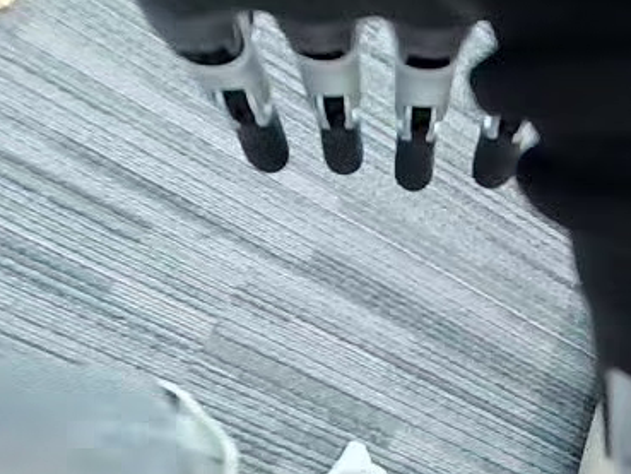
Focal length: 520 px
The distance from the camera to the spot at pixel x=325, y=31 is 0.109 m.
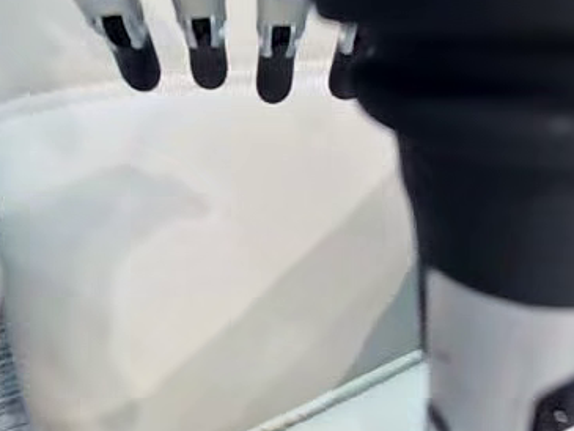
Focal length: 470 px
The distance from the camera to the spot at pixel x=419, y=208 is 0.064 m.
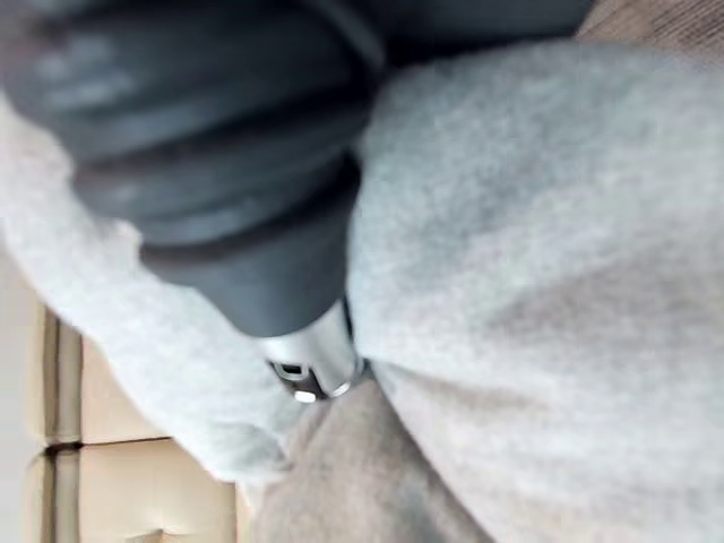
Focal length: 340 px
The distance from the camera to the cushion seen at x=543, y=261 is 0.070 m.
